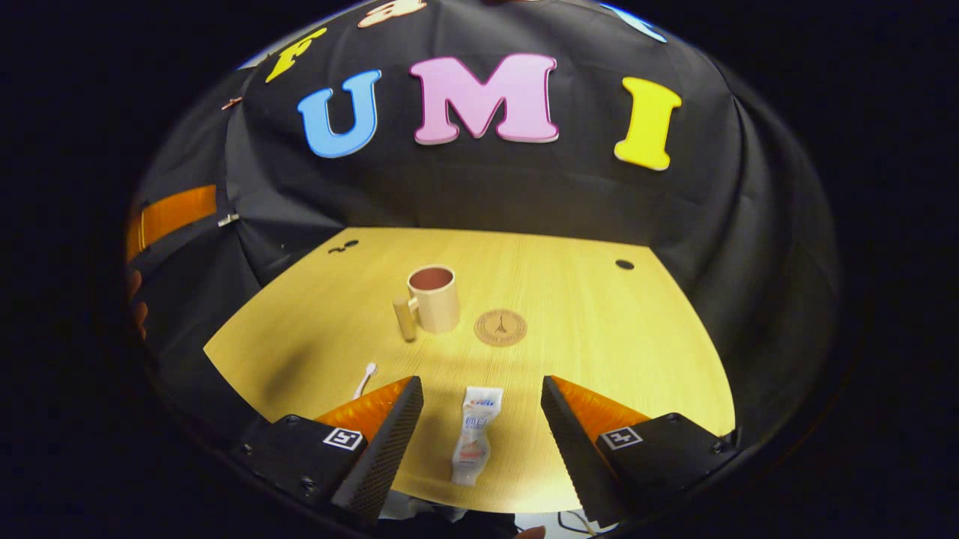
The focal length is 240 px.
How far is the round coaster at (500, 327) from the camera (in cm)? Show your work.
Actual size ≈ 8.7 cm
Edges: (474, 327), (527, 327)
Size in pixels = 527 − 474 = 53 px
Distance from the camera = focal length × actual size / size in pixels = 240 × 8.7 / 53 = 39.4 cm
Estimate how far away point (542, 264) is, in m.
0.558
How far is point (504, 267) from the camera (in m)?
0.556
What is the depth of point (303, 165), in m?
0.580
